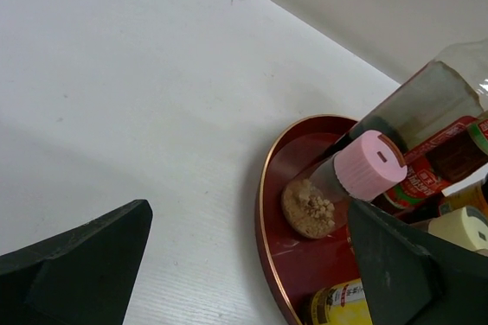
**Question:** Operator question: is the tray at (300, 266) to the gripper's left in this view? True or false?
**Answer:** False

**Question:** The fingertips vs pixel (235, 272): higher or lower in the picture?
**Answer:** Higher

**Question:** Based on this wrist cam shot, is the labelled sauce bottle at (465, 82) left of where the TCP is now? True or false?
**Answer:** False

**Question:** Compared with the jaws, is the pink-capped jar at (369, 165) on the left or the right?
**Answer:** Right

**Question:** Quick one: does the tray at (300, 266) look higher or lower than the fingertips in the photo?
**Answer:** Lower

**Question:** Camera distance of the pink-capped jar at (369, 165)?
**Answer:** 24.4 cm

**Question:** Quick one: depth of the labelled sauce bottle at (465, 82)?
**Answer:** 25.7 cm

